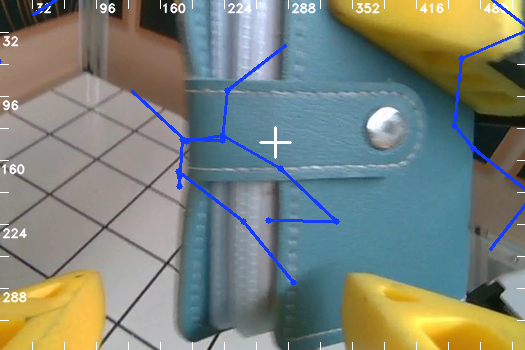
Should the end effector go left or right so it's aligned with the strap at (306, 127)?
right
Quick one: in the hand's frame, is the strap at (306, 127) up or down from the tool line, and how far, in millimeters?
up 32
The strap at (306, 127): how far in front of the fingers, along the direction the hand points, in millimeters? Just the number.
16
